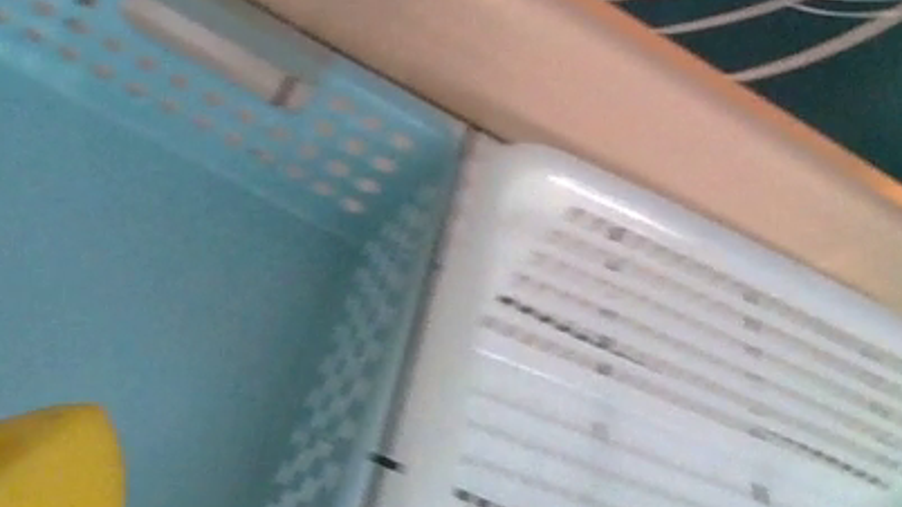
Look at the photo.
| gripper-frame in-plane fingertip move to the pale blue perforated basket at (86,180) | 17.1cm to the left and 10.3cm down |
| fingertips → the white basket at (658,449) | 35.9cm |
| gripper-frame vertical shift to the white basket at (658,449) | 25.5cm down |
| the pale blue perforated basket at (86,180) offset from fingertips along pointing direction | 23.7cm |
